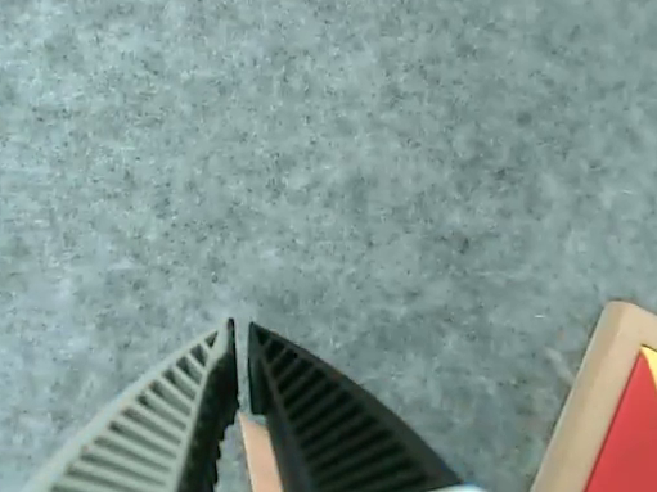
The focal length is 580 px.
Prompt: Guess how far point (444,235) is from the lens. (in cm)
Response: 18.0 cm

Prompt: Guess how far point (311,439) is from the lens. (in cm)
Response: 9.4 cm

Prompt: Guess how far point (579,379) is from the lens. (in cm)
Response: 18.2 cm

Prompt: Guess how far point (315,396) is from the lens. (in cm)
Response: 10.5 cm

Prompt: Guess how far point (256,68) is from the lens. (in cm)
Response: 17.3 cm

